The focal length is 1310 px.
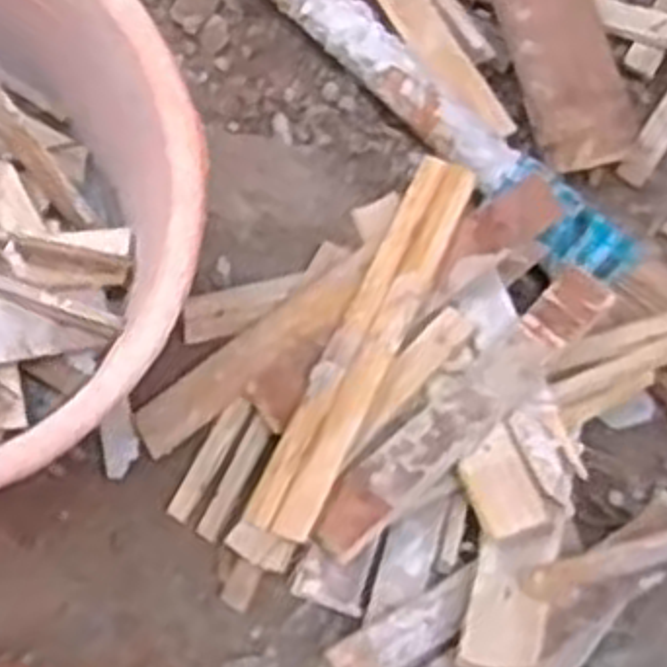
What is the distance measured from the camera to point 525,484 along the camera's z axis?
2.351 ft

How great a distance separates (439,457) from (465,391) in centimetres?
4.0

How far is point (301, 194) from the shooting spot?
31.35 inches

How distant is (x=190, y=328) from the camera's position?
77.3 cm

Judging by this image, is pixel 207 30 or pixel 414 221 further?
pixel 207 30

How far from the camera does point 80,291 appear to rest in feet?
2.291

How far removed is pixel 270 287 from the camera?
0.785 metres

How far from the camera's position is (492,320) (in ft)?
2.509

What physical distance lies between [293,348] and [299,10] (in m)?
0.232

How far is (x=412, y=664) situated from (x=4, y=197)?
33.5 cm

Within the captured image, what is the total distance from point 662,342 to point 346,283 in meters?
0.180

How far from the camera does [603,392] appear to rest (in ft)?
2.521

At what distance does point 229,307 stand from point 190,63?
0.621 ft

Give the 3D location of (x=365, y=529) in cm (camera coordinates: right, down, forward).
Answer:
(1.6, 10.2, 70.7)

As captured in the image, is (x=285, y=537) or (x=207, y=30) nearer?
(x=285, y=537)

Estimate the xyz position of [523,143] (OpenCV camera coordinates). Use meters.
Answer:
(0.121, -0.123, 0.862)

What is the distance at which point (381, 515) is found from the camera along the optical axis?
71.0cm

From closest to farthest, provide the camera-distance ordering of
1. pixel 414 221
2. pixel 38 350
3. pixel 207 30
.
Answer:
pixel 38 350 → pixel 414 221 → pixel 207 30

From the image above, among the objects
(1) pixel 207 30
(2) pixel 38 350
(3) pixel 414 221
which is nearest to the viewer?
(2) pixel 38 350

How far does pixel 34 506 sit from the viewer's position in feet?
2.428

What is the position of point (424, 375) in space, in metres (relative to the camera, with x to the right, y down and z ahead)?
(0.049, 0.022, 0.739)

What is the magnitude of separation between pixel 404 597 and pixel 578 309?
184 millimetres
